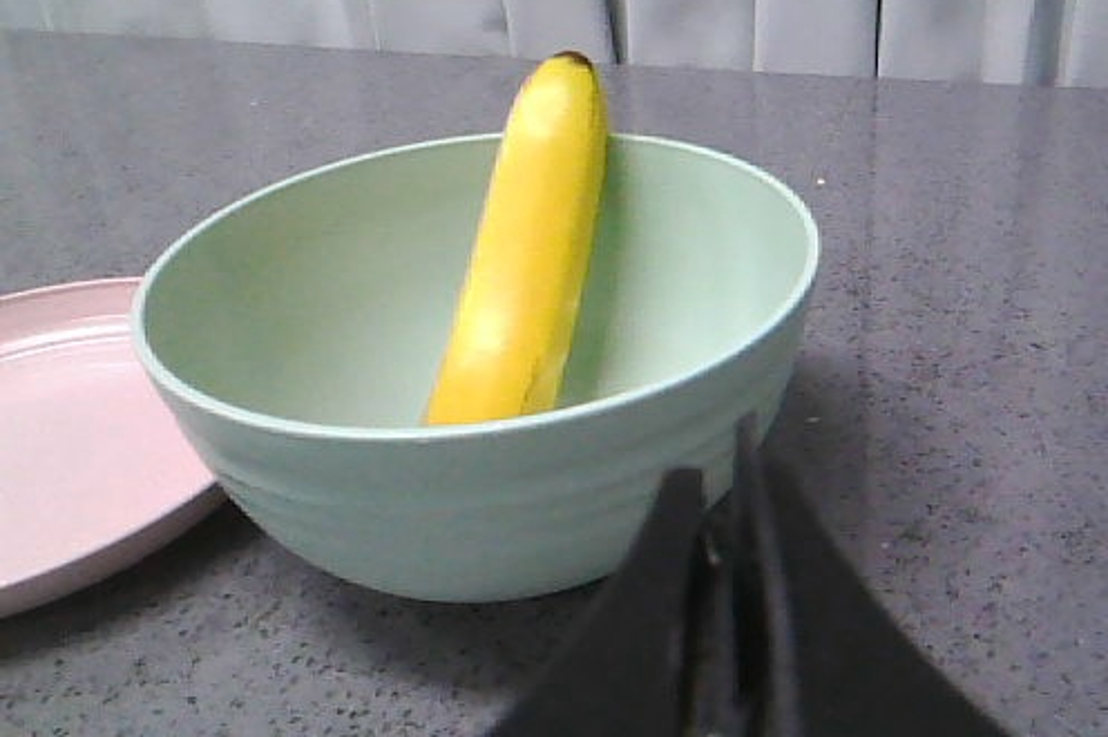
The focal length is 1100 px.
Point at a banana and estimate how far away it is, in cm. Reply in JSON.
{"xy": [526, 282], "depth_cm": 36.5}
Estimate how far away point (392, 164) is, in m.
0.41
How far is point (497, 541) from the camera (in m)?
0.27
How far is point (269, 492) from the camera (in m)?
0.27
